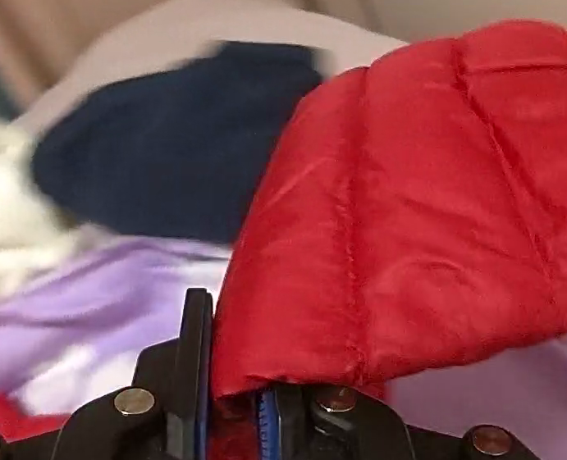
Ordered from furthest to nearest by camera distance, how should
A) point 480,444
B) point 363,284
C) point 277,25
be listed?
1. point 277,25
2. point 363,284
3. point 480,444

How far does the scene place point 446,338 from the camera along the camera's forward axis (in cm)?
9.1

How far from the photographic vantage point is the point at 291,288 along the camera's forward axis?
0.311 feet

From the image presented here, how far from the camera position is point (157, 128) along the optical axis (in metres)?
0.41

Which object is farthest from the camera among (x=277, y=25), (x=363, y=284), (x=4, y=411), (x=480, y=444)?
(x=277, y=25)

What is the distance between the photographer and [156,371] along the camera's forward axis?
87 millimetres

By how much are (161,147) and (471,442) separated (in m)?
0.36

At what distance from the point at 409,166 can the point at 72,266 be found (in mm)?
385

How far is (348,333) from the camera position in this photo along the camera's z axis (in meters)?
0.09

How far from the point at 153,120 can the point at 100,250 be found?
125 mm

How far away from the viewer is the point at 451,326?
0.09m

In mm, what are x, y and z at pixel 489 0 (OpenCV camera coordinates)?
(469, -490, 982)

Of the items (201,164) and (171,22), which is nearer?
(201,164)

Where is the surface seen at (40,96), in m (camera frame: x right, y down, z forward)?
(-0.514, -0.279, 0.970)

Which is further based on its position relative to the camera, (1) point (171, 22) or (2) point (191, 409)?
(1) point (171, 22)

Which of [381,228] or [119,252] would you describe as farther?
[119,252]

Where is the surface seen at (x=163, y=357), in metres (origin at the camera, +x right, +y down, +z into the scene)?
(-0.022, 0.024, 0.091)

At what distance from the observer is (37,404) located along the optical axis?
39.9 centimetres

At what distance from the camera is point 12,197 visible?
48.4 cm

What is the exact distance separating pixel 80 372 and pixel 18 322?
0.270 ft

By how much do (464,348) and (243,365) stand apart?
0.137 ft

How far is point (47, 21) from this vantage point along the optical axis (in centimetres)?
98.3

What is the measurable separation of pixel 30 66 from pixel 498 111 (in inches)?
44.70
